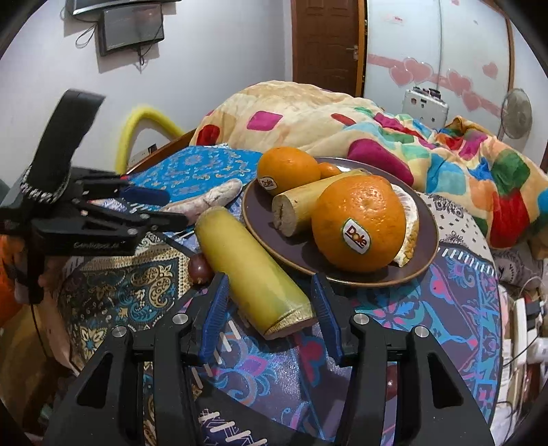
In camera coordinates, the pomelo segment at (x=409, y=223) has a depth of 5.9 inches.
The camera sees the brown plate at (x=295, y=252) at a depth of 6.2 inches.
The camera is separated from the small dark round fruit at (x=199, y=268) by 5.8 inches.
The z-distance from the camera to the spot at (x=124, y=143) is 36.2 inches.
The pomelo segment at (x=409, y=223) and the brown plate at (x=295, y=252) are 4.0 inches apart.
